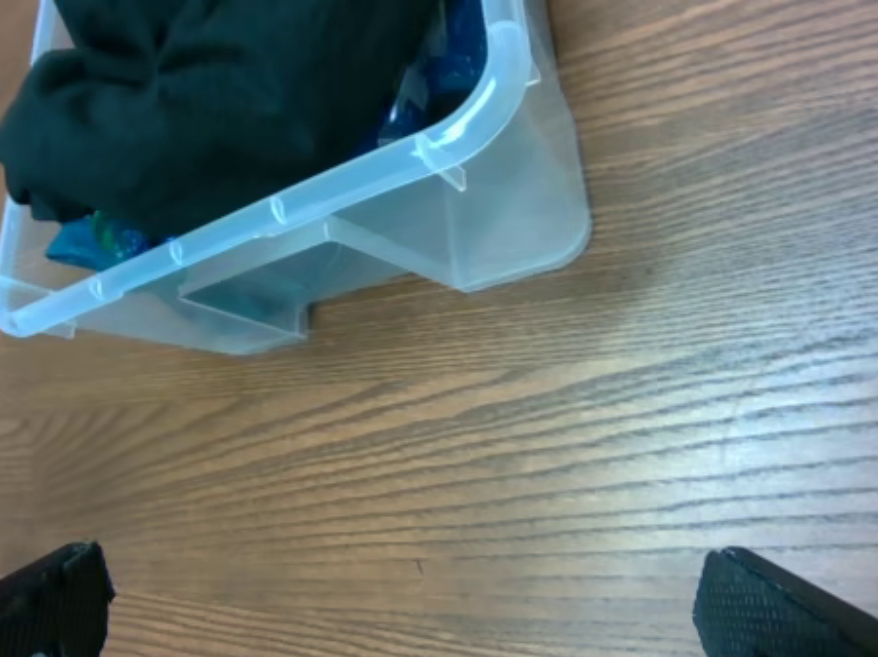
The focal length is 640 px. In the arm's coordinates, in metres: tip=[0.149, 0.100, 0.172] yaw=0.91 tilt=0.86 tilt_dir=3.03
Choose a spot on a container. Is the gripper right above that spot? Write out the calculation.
Container: pixel (453, 207)
Where the gripper would land: (646, 548)
Error right in the image ≈ -0.042 m
Error up in the image ≈ 0.122 m
Image right, in the arm's axes = (cos(yaw), sin(yaw)) = (cos(0.91), sin(0.91)) = (0.614, 0.790)
Image up, in the arm's axes = (-sin(yaw), cos(yaw)) = (-0.790, 0.614)
Move = error right × image right + error up × image up = -0.042 × (0.614, 0.790) + 0.122 × (-0.790, 0.614) = (-0.122, 0.042) m
Target = tip + move = (0.149, 0.100) + (-0.122, 0.042) = (0.027, 0.142) m
Distance to move = √((-0.122)² + 0.042²) = 0.129 m
Lined up (within 0.02 m)? 0.129 ≥ 0.02, so no
